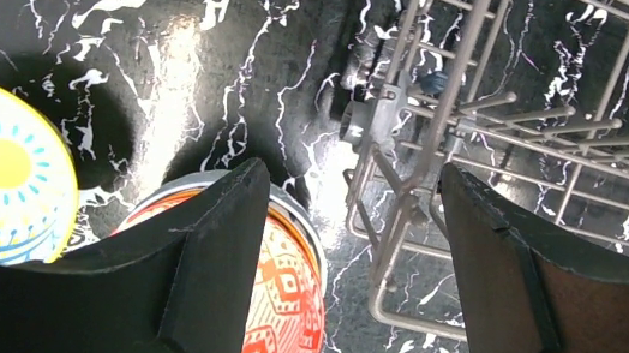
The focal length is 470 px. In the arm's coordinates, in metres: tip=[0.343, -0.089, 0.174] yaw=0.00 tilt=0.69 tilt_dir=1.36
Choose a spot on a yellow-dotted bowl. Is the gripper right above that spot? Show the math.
Yellow-dotted bowl: at (27, 175)
Spot straight below the gripper: (317, 94)
Gap right in the image ≈ -0.176 m
Gap up in the image ≈ -0.047 m
Image right, in the arm's axes = (cos(yaw), sin(yaw)) = (cos(0.00), sin(0.00)) = (1.000, 0.000)
Image up, in the arm's axes = (-sin(yaw), cos(yaw)) = (0.000, 1.000)
Move = gap right × image right + gap up × image up = -0.176 × (1.000, 0.000) + (-0.047) × (0.000, 1.000) = (-0.176, -0.047) m
Target = tip + move = (0.343, -0.089) + (-0.176, -0.047) = (0.167, -0.136) m
Length of the move = √((-0.176)² + (-0.047)²) = 0.182 m
Lined up (within 0.02 m)? 0.182 ≥ 0.02, so no
